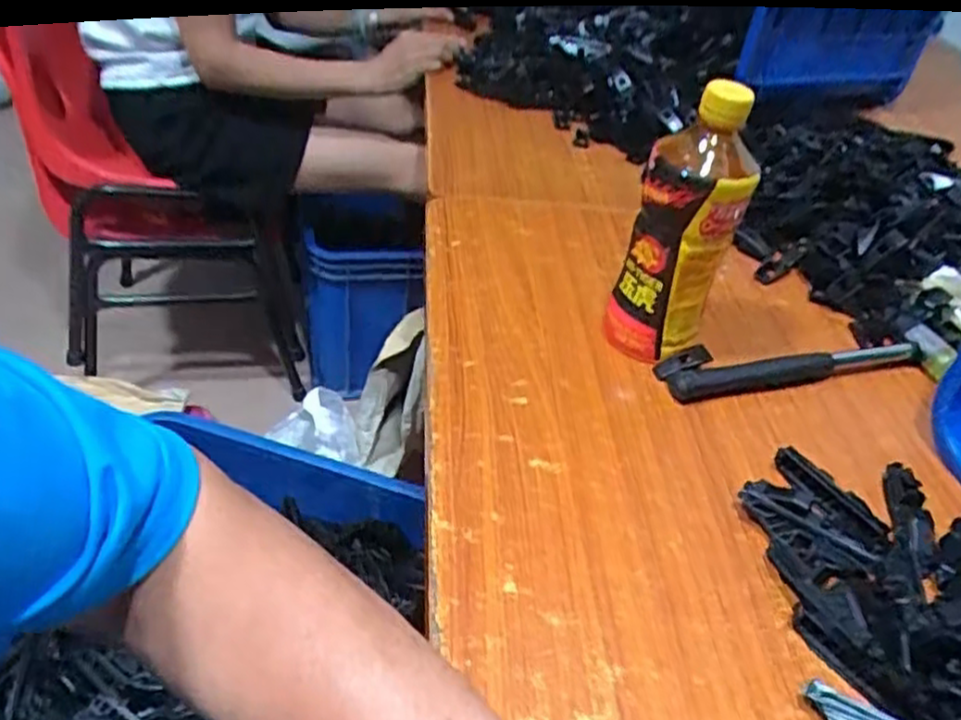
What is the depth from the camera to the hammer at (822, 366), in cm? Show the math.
Edge pixels: (657, 379), (939, 338)
Actual size across the line of sight ≈ 21.5 cm
Size in pixels = √((939 − 657)² + (379 − 338)²) = 285 px
Focal length ≈ 750 px
Depth = focal length × actual size / size in pixels = 750 × 21.5 / 285 = 56.6 cm
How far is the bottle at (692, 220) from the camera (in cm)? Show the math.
Edge pixels: (738, 81), (628, 356)
Actual size across the line of sight ≈ 20.2 cm
Size in pixels = √((738 − 628)² + (356 − 81)²) = 296 px
Depth = focal length × actual size / size in pixels = 750 × 20.2 / 296 = 51.2 cm
